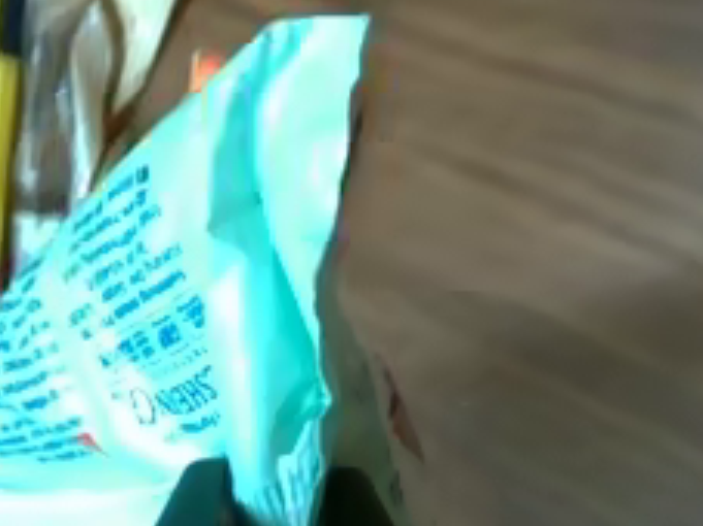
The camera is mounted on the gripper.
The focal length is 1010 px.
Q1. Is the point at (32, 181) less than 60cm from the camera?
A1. yes

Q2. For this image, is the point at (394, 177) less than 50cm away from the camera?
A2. yes

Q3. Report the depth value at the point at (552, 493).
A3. about 26.4cm

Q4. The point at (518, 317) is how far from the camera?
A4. about 27.1cm

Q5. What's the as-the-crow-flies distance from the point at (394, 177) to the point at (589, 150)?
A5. about 6.0cm

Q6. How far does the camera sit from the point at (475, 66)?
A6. about 28.1cm

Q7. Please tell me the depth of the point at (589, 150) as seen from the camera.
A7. about 26.1cm

